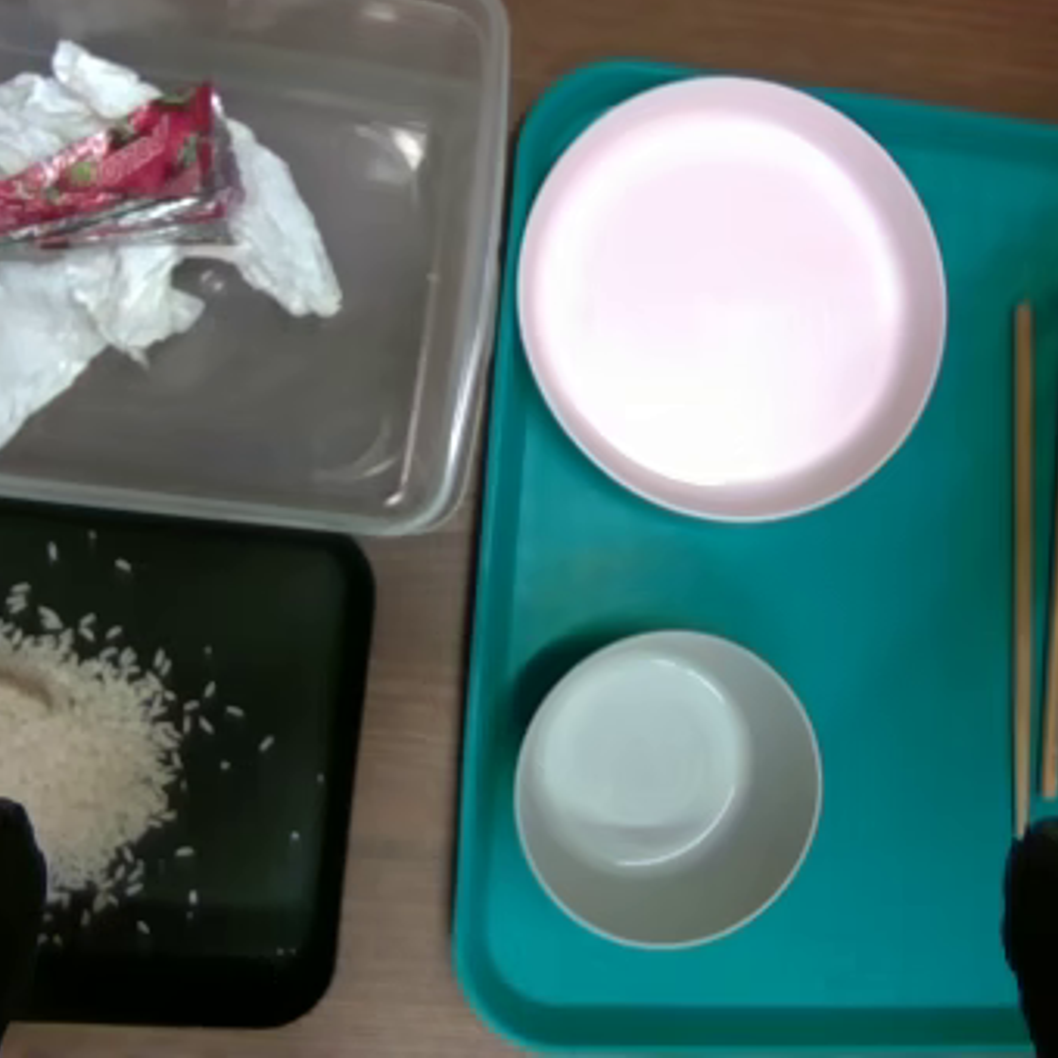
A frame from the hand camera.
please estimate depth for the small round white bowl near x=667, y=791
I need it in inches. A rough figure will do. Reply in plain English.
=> I'd say 17in.
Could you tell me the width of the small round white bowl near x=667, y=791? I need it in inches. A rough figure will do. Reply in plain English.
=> About 5in across.
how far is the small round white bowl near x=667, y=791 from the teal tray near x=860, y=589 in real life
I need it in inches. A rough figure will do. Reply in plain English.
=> Approximately 5in.
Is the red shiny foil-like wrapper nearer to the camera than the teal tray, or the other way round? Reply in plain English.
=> the red shiny foil-like wrapper
